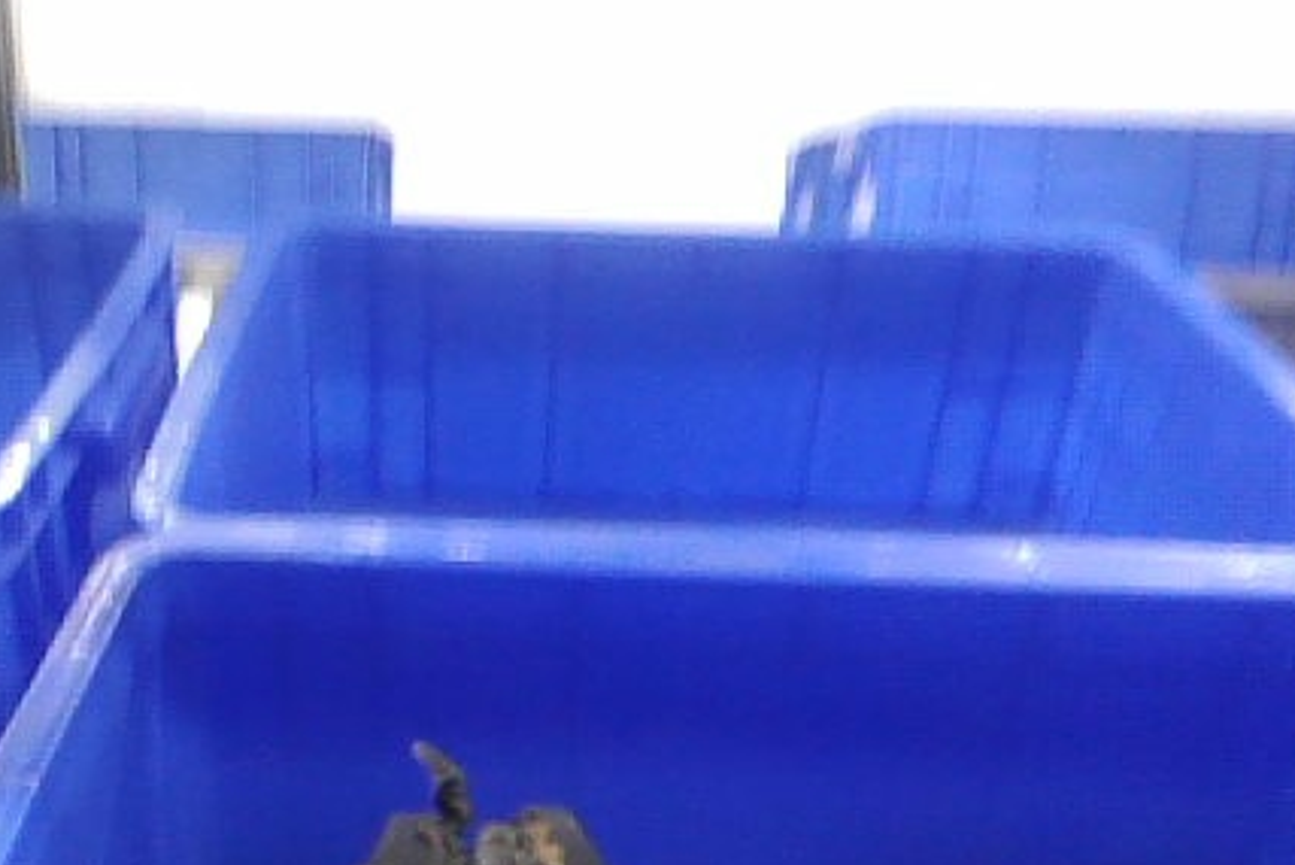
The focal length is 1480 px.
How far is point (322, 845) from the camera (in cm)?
50.8
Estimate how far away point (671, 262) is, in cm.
73.5
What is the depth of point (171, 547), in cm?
45.1
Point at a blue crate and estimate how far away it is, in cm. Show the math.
Position in the image: (389, 368)
Endpoints: (785, 519), (790, 240)
Apparent size = √((790 − 785)² + (519 − 240)²) = 279 px
True size ≈ 14.8 cm
Depth = focal length × true size / apparent size = 1480 × 14.8 / 279 = 78.5 cm
